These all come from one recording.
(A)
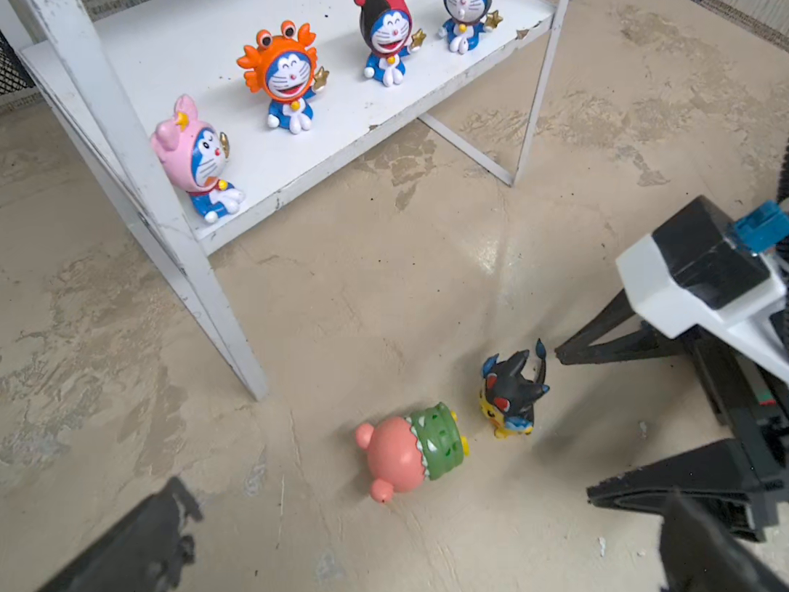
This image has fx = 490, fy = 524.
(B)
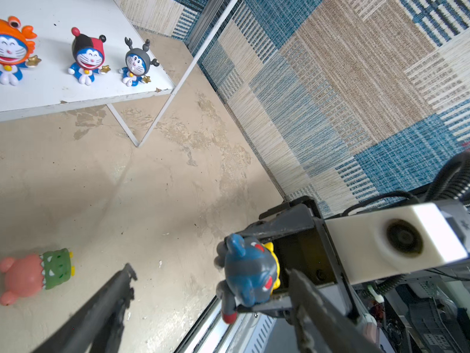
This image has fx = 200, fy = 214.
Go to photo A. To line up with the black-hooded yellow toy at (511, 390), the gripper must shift right.
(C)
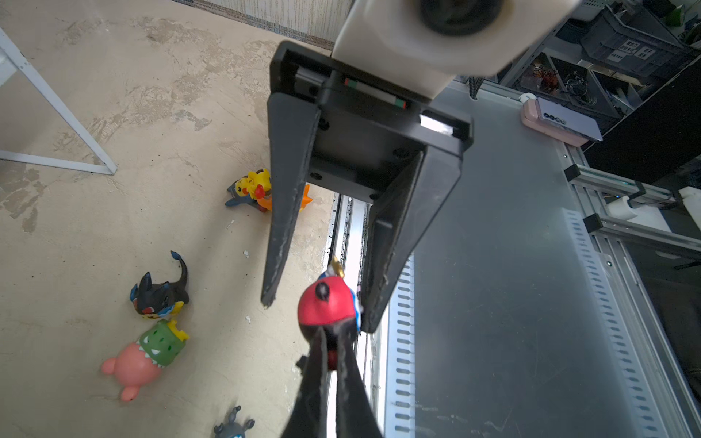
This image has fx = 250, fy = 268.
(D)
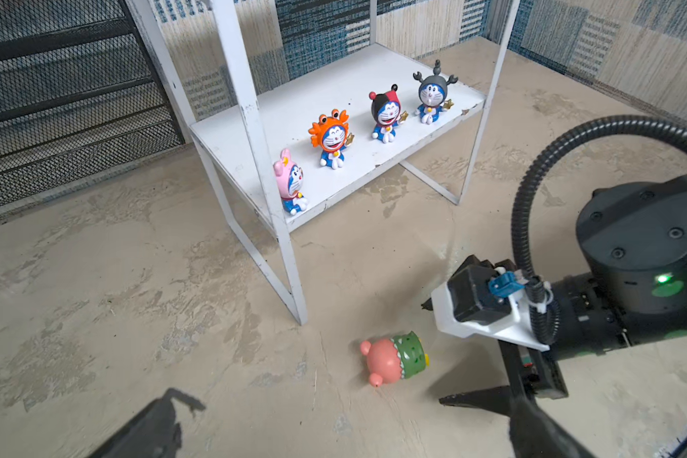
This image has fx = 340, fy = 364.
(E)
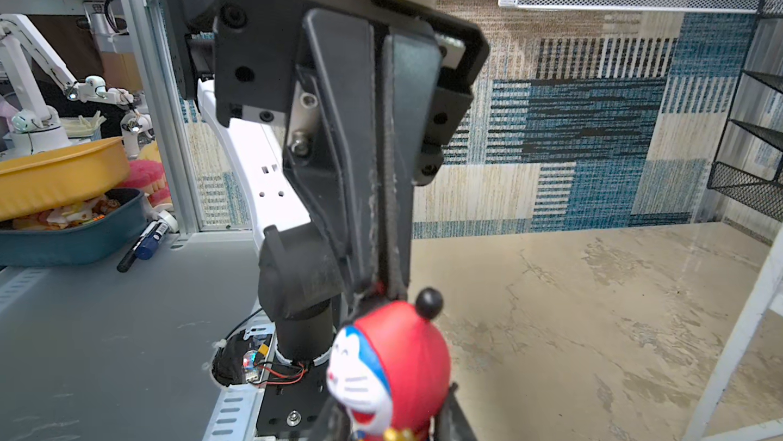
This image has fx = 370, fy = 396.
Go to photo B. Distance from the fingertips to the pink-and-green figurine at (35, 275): 9.4 inches.
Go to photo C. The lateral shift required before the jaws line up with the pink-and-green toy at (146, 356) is 7.3 inches left.
